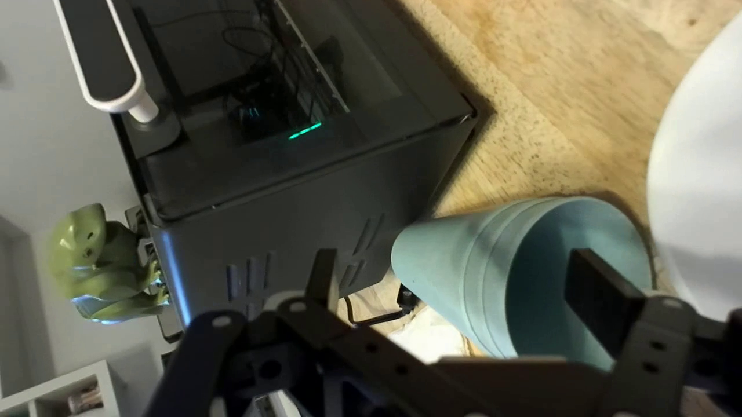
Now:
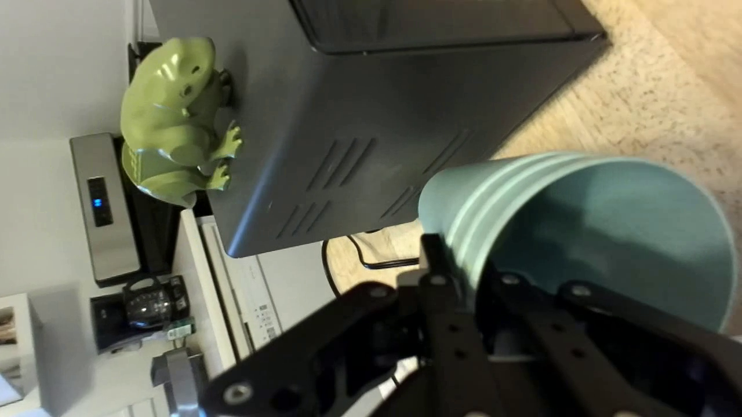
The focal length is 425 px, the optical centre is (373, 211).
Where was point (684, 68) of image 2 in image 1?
[557, 134]
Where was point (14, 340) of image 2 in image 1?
[101, 404]
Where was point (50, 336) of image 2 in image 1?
[133, 393]
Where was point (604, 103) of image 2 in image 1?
[503, 167]
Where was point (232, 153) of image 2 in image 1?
[158, 280]
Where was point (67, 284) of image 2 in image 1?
[139, 345]
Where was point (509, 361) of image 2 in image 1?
on the gripper
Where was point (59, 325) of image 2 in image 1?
[139, 383]
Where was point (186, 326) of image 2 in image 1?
hidden
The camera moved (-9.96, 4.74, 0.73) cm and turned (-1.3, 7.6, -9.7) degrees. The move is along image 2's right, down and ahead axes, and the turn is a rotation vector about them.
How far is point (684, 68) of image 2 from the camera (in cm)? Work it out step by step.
In image 1: (557, 134)
Lens distortion: small
Without the rotation = (557, 134) rotated by (1.3, -7.6, 9.7) degrees = (505, 154)
Parallax in x = 505 - 684 = -179 px
Pixels from centre = 505 - 373 = 132 px
Depth = (focal length · move right - pixels from centre · move ahead) / parallax = (425 · (-9.96) - 132 · 0.73) / (-179) = (-4233 - 96.36) / (-179) = -4329.36 / (-179) = 24.2 cm
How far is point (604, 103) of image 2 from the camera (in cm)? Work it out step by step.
In image 1: (503, 167)
Lens distortion: small
Without the rotation = (503, 167) rotated by (1.3, -7.6, 9.7) degrees = (450, 176)
Parallax in x = 450 - 604 = -154 px
Pixels from centre = 450 - 373 = 77 px
Depth = (focal length · move right - pixels from centre · move ahead) / parallax = (425 · (-9.96) - 77 · 0.73) / (-154) = (-4233 - 56.21) / (-154) = -4289.21 / (-154) = 27.9 cm
